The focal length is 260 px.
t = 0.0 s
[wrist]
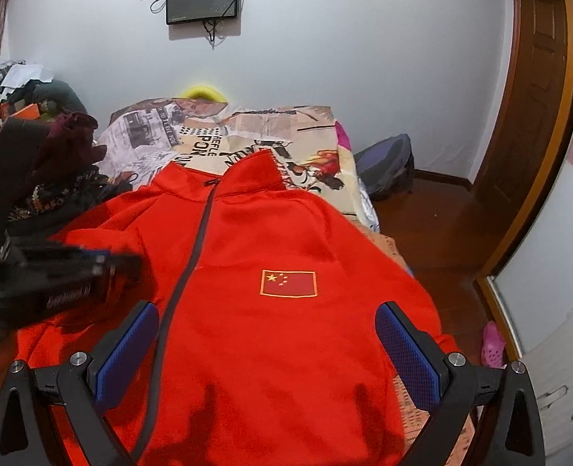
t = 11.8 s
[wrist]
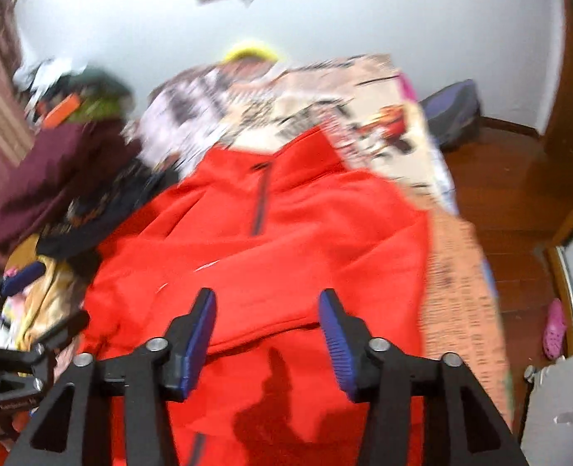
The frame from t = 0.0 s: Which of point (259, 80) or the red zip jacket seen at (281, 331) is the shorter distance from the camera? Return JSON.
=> {"answer": "red zip jacket seen at (281, 331)"}
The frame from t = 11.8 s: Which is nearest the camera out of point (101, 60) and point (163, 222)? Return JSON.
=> {"answer": "point (163, 222)"}
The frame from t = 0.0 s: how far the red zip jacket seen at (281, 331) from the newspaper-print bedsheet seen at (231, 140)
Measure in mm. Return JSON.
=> {"answer_mm": 580}
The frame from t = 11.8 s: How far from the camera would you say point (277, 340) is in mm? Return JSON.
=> {"answer_mm": 194}
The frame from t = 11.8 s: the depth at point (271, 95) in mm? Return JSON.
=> {"answer_mm": 596}
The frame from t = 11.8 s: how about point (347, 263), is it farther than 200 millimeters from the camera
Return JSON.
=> {"answer": true}
